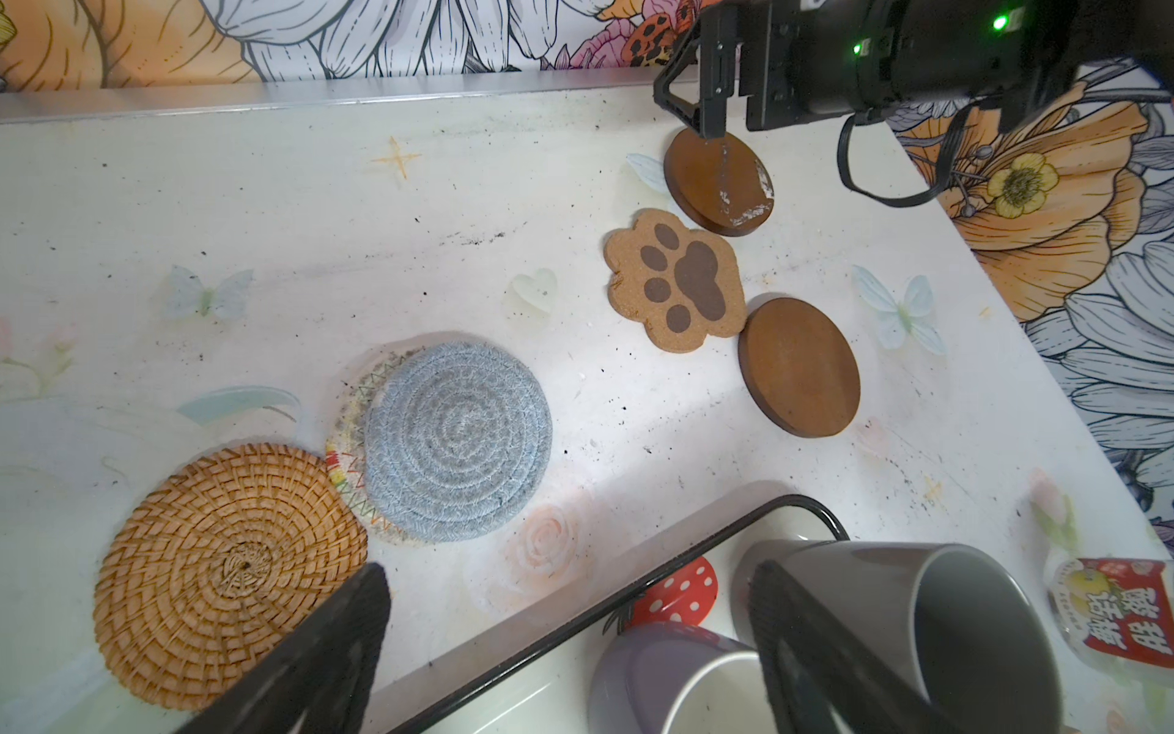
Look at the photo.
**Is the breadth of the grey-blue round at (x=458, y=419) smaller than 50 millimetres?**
Nope

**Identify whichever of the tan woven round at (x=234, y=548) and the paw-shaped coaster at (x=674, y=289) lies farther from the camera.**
The paw-shaped coaster

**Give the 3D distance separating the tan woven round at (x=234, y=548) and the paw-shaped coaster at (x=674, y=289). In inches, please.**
12.1 inches

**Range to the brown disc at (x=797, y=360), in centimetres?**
33.4 centimetres

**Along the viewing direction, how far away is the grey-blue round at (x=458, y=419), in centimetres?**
24.2 centimetres

